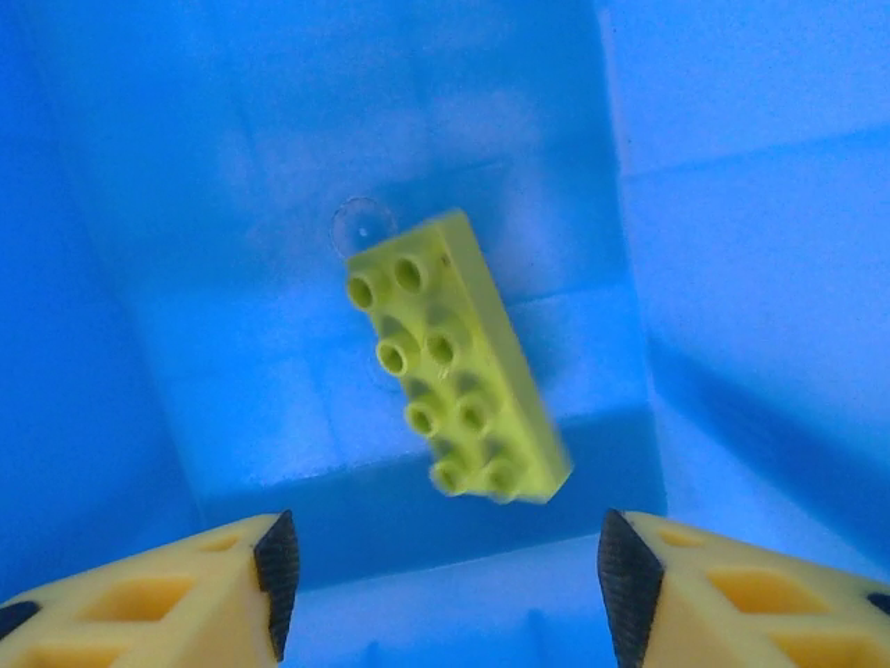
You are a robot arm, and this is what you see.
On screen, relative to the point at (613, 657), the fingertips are higher.
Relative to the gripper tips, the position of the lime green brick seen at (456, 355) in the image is higher.
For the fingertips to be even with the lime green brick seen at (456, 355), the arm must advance 3.6 cm.
